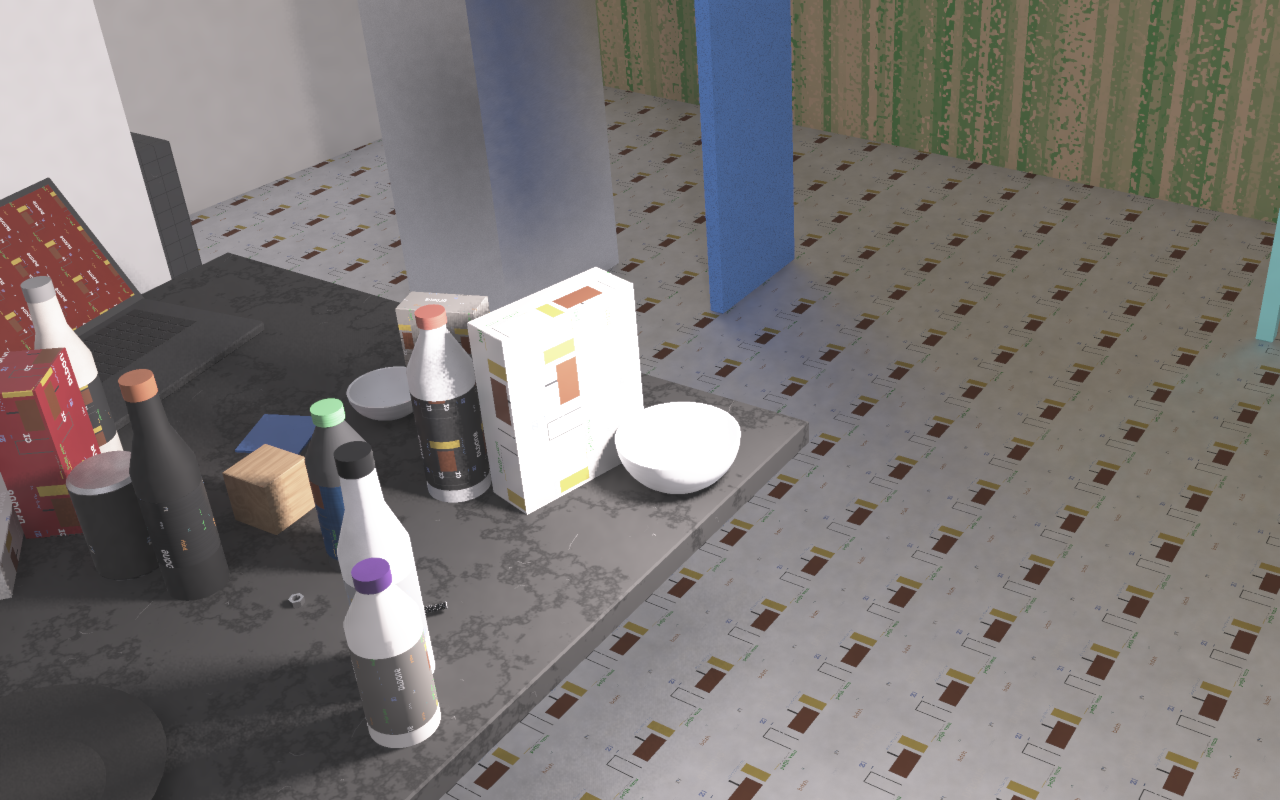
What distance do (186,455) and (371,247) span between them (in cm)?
252.7

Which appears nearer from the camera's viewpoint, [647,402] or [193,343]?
[647,402]

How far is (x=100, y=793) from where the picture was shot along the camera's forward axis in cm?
107.0

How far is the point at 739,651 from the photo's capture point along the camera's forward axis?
2.175m

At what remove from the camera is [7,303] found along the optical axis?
1710mm

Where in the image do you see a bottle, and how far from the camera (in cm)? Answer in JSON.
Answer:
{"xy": [390, 658], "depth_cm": 104.6}

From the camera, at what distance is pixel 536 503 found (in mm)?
1364

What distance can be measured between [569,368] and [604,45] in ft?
11.686

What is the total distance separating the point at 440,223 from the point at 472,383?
6.145 ft

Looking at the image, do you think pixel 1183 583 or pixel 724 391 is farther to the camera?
pixel 724 391

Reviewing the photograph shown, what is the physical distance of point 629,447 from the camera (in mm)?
1403

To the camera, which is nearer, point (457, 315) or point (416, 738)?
point (416, 738)

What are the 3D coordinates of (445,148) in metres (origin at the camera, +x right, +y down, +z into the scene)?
(-0.440, -0.569, 3.020)

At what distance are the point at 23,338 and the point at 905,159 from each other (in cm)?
281.5

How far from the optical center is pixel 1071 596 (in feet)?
7.318

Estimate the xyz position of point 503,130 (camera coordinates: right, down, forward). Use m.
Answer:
(-0.304, -0.601, 2.977)

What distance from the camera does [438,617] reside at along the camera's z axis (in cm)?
123.3

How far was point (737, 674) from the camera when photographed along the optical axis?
213.0cm
